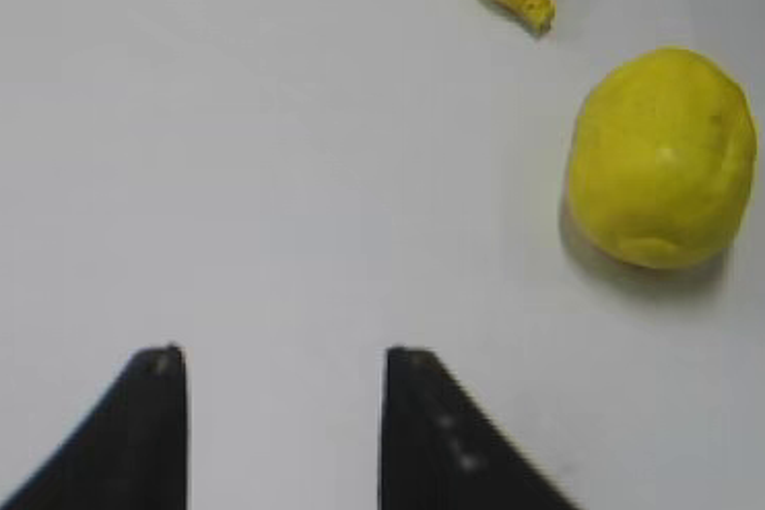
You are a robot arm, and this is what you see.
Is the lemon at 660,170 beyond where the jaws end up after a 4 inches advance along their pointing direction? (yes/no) Yes
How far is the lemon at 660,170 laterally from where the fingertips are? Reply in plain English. The off-center distance of the lemon at 660,170 from the gripper centerline is 5 inches right.
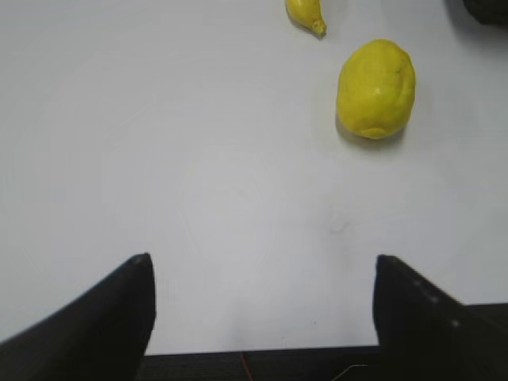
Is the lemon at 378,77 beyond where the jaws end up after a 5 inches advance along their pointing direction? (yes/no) Yes
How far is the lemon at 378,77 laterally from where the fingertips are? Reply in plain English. The off-center distance of the lemon at 378,77 from the gripper centerline is 4 inches right.
